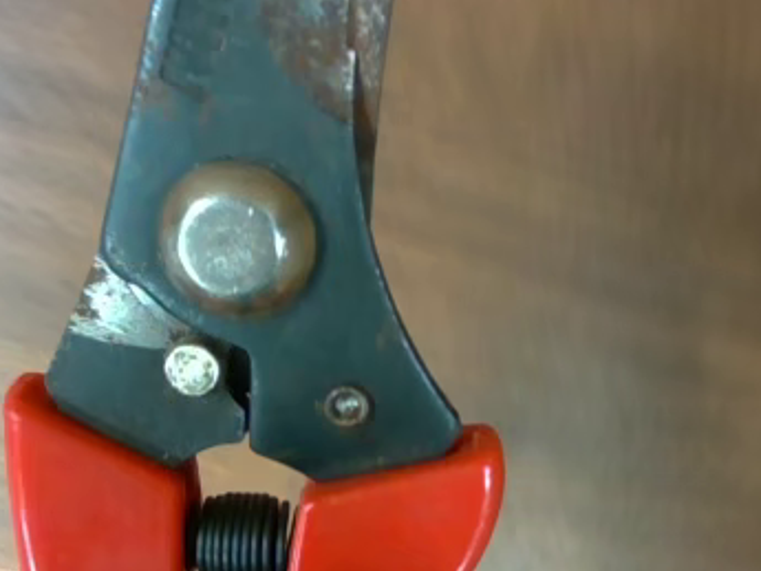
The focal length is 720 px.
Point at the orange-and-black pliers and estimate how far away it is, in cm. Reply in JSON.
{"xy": [234, 340], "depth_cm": 7.3}
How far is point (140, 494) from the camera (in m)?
0.077
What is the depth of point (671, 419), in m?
0.193
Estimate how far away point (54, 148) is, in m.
0.163
